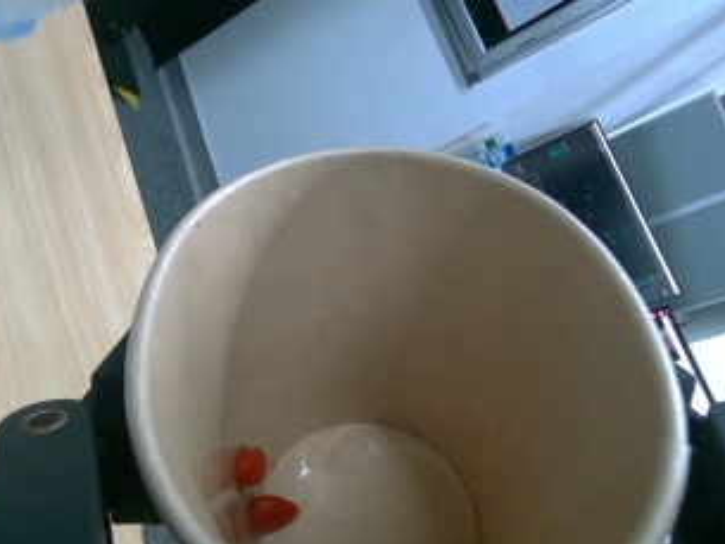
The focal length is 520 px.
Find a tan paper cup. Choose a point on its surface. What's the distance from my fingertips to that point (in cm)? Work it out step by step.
Where the fingertips would meet: pixel (360, 324), depth ~ 11.2 cm
Tan paper cup: pixel (381, 291), depth ~ 11.8 cm
Ahead = object depth - fingertip depth = 11.8 - 11.2 = 0.6 cm
Right of the fingertips ~ 0.5 cm
Down from the fingertips ~ -0.7 cm
Total distance = sqrt(ahead**2 + right**2 + down**2) = sqrt(0.6**2 + 0.5**2 + (-0.7)**2) = 1.0 cm
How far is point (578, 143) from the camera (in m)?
1.661
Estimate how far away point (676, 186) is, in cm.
181.1
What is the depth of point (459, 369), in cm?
12.0
